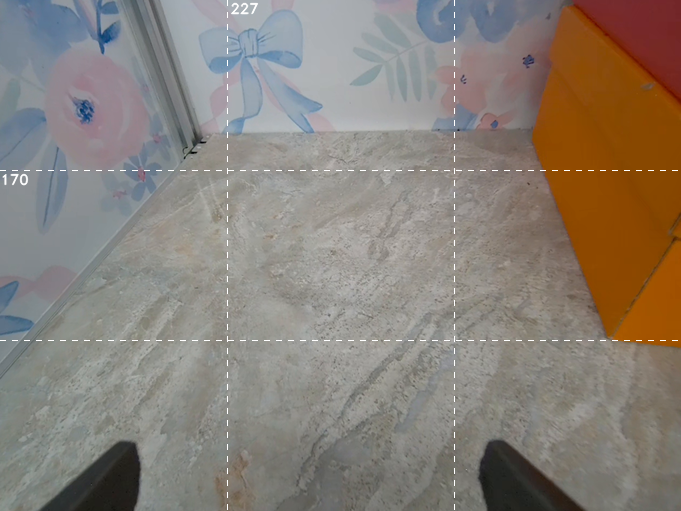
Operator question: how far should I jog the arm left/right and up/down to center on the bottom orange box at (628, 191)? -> 176 millimeters right / 23 millimeters up
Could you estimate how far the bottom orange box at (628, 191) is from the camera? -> 203 millimeters
